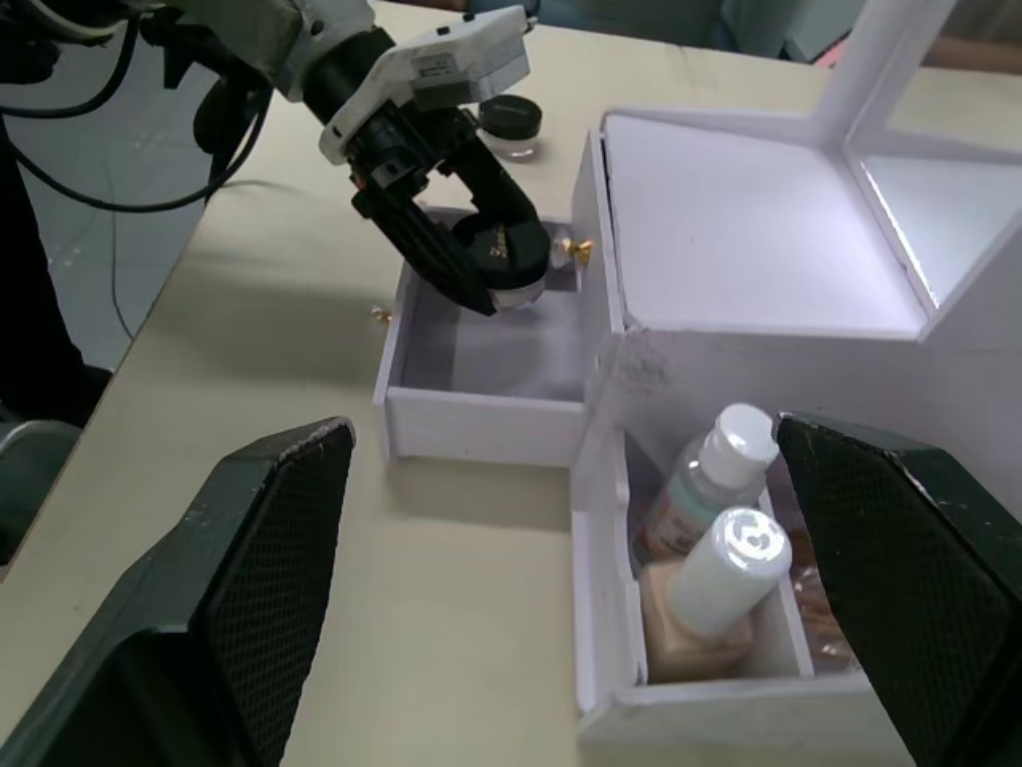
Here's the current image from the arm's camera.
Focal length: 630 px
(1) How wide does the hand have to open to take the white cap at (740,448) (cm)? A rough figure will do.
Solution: Measured across, the white cap at (740,448) comes to 2 cm.
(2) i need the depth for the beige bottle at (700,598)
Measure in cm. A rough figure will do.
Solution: The beige bottle at (700,598) appears at a camera distance of 20 cm.
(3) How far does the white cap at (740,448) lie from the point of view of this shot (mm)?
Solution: In camera coordinates, the white cap at (740,448) has a depth of 208 mm.
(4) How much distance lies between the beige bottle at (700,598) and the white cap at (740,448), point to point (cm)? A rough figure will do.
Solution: The distance from the beige bottle at (700,598) to the white cap at (740,448) is 5 cm.
